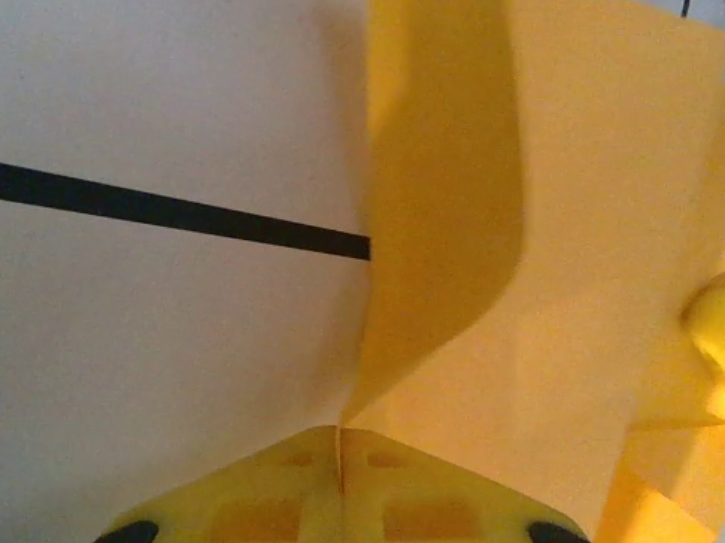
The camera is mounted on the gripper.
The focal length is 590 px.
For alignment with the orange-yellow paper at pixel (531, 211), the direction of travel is right.
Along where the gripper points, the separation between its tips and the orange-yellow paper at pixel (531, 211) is 5.0cm.
